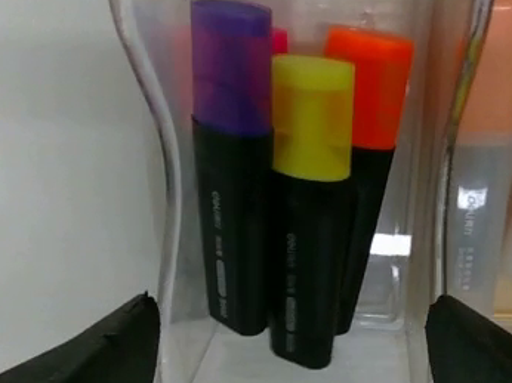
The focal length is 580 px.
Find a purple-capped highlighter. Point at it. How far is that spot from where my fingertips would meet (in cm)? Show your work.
Where the fingertips would meet: pixel (292, 306), depth ≈ 14.9 cm
Purple-capped highlighter: pixel (231, 30), depth ≈ 15.4 cm
Forward = object depth − fingertip depth = 15.4 − 14.9 = 0.5 cm
Right of the fingertips ≈ -1.6 cm
Down from the fingertips ≈ -7.2 cm
Total distance = √(forward² + right² + down²) = √(0.5² + (-1.6)² + (-7.2)²) = 7.4 cm
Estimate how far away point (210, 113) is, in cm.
16.5
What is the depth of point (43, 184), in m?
0.211
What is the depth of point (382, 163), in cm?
18.4
